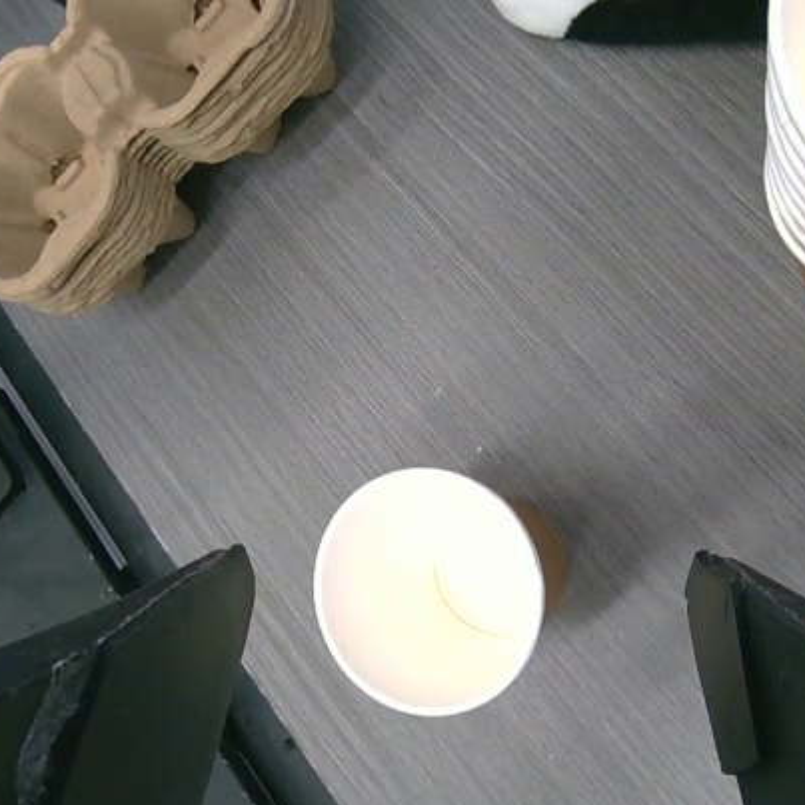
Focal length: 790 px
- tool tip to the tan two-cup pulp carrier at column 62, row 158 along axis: 29.8 centimeters
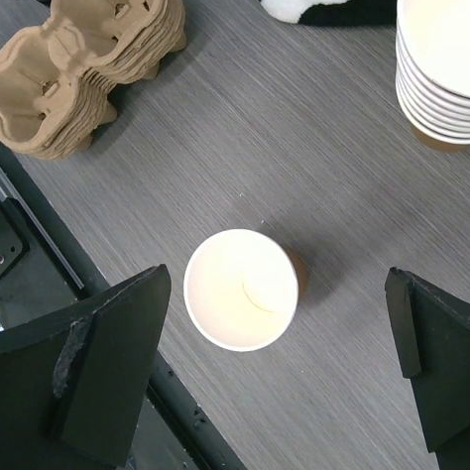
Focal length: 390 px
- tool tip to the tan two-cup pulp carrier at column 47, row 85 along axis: 28.4 centimeters
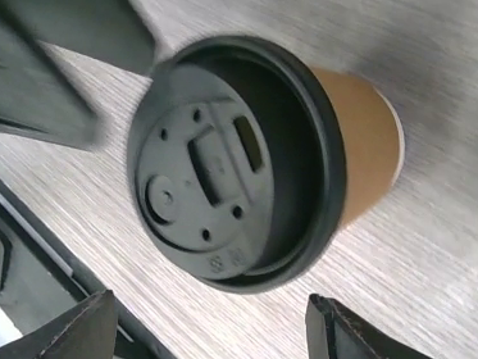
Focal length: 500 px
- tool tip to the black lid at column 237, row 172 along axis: 3.5 centimeters
